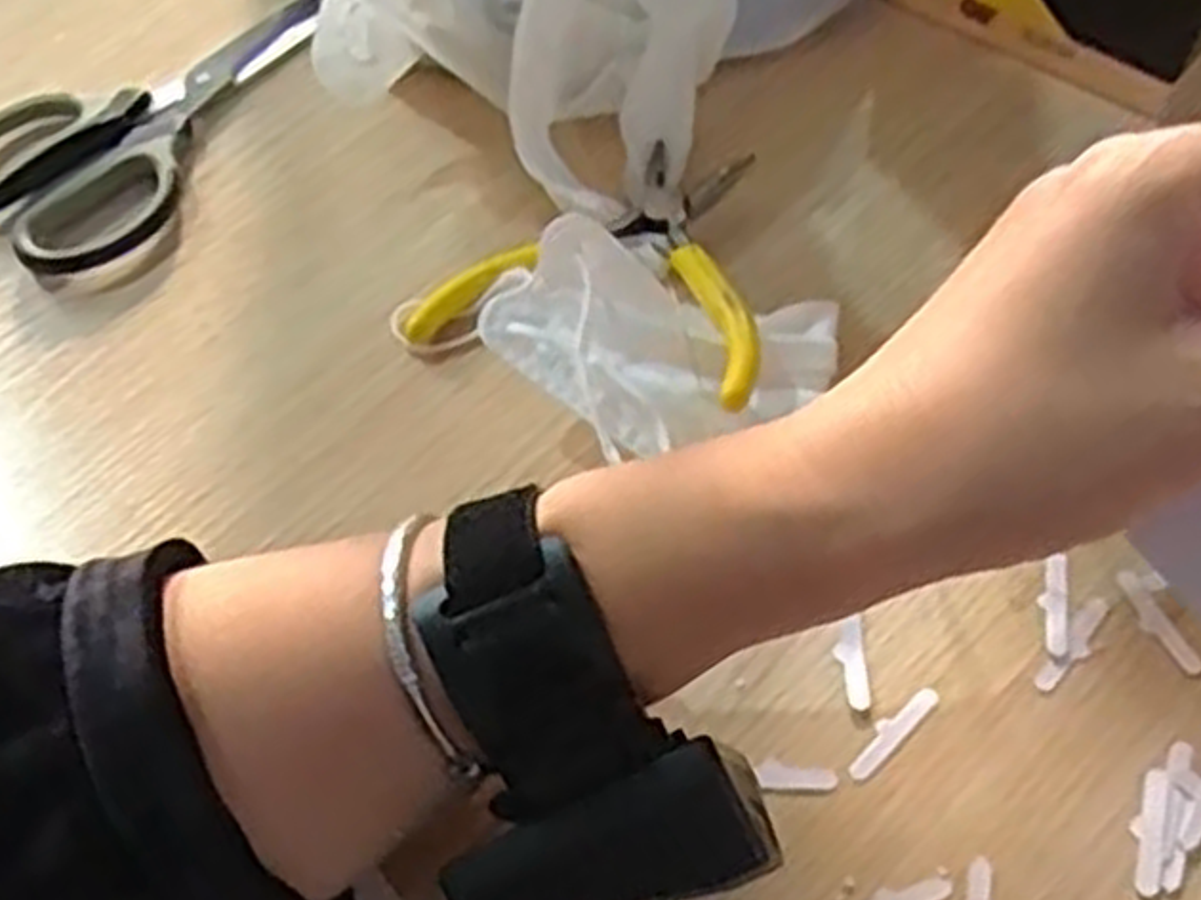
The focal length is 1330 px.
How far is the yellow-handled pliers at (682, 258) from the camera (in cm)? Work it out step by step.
Opposite edges: (392, 320), (756, 320)
Actual size across the view ~ 10.9 cm
Apparent size = 756 - 392 = 364 px
Distance from the camera = focal length * actual size / apparent size = 1330 * 10.9 / 364 = 39.8 cm
